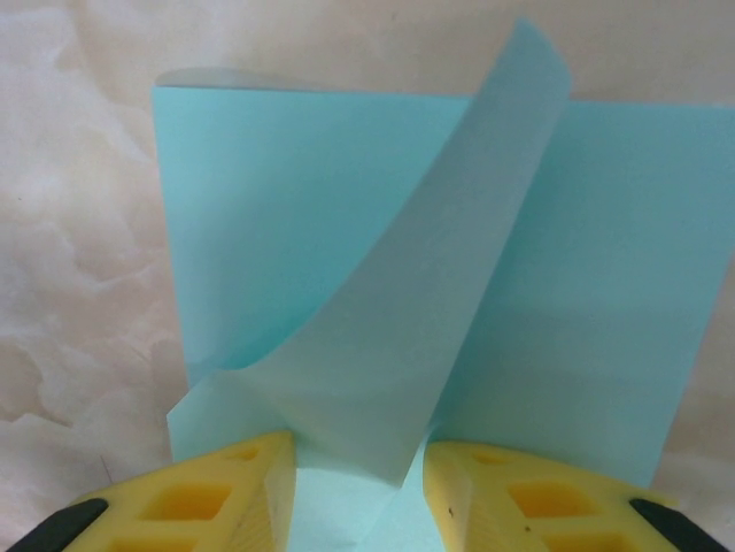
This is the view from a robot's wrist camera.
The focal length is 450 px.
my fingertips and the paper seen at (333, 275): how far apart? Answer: I'd put it at 3.9 centimeters.
